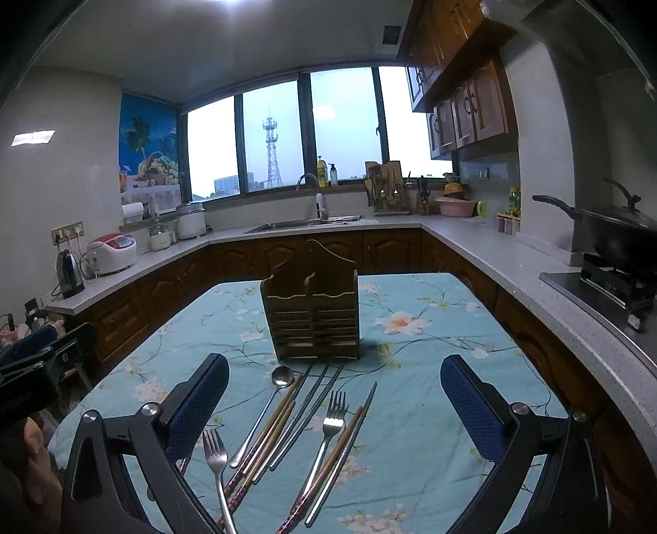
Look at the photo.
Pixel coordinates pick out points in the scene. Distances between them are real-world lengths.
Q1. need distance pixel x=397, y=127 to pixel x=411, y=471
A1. Straight line: 2318 mm.

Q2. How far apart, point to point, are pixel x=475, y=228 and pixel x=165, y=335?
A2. Just about 1418 mm.

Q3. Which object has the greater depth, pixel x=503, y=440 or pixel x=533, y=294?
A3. Pixel x=533, y=294 sits farther back.

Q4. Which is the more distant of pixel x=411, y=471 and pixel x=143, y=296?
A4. Pixel x=143, y=296, I'd say.

